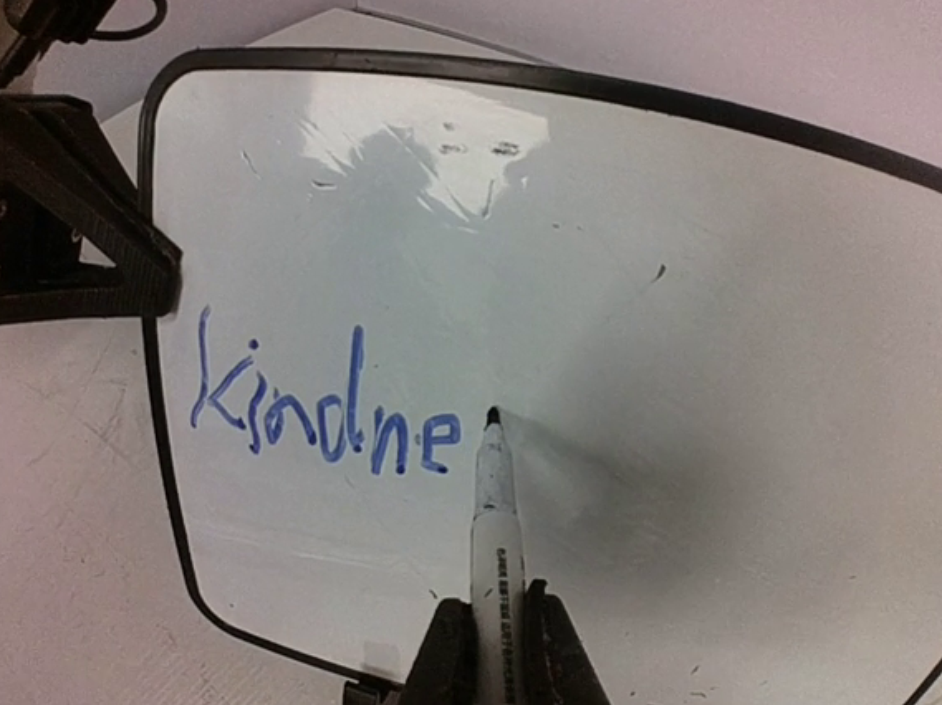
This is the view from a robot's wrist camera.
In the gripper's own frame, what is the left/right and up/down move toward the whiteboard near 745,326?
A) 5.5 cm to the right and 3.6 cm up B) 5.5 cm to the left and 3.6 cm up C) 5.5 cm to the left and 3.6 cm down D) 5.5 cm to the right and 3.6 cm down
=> A)
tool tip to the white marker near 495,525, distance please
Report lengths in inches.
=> 0.7 in
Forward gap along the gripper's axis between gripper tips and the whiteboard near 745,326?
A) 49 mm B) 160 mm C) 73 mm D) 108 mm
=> A)
